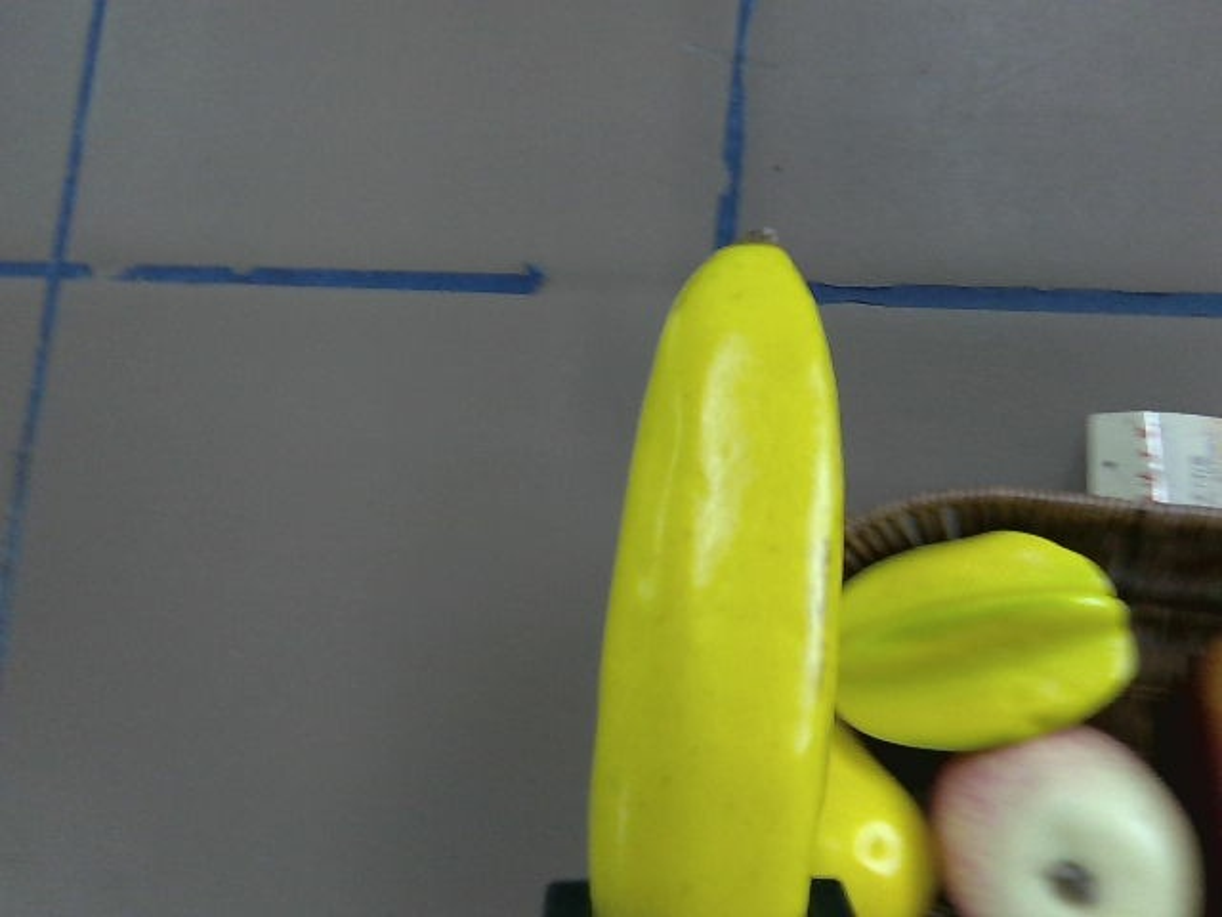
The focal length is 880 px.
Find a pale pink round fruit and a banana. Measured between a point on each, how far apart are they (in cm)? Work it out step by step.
Pale pink round fruit: at (1054, 826), depth ≈ 26.9 cm
Banana: at (718, 640), depth ≈ 12.0 cm
Offset across the image ≈ 14.9 cm
Depth offset = 26.9 − 12.0 = 14.9 cm
Distance = √(offset across the image² + depth offset²) = √(14.9² + 14.9²) = 21.1 cm
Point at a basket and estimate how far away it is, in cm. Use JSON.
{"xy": [1159, 553], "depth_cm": 31.1}
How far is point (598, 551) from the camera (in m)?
0.41
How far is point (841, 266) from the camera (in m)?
0.39
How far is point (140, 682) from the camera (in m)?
0.47
